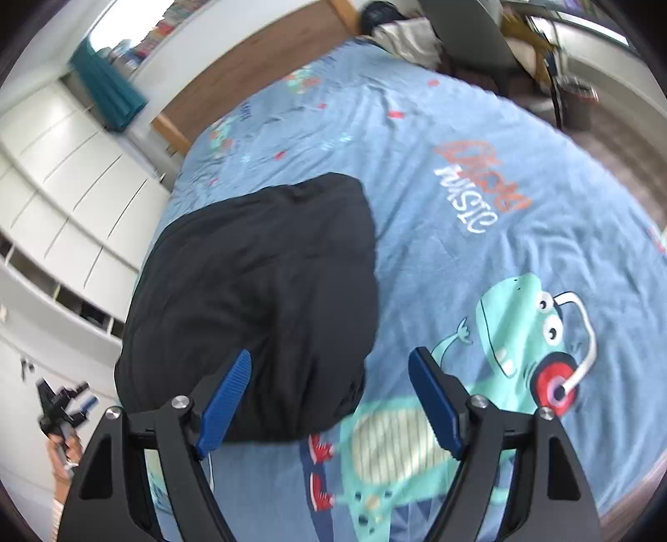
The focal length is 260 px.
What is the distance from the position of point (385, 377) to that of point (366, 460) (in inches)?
4.10

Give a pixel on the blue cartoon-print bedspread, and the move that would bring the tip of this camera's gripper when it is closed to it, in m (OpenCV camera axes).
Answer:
[480,259], offset (0.188, -0.063, 0.154)

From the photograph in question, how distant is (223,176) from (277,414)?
3.203ft

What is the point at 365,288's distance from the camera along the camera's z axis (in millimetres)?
246

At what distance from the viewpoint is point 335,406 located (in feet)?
0.691

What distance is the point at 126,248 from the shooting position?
124.8cm

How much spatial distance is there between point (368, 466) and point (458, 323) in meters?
0.193

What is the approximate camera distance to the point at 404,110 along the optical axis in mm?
559

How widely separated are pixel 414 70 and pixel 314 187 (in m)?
0.887

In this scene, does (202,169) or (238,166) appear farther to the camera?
(202,169)

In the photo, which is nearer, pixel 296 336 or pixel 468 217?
pixel 296 336

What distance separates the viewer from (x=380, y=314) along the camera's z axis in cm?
32.0

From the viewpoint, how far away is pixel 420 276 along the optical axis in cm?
31.7

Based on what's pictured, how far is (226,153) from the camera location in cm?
113.2

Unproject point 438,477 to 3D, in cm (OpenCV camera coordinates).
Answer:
(11.4, 20.8, 19.3)

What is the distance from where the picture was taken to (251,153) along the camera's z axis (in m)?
0.906

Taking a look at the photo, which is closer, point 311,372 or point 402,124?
point 311,372

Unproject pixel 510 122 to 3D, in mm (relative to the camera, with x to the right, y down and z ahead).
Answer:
(385, -337, 365)
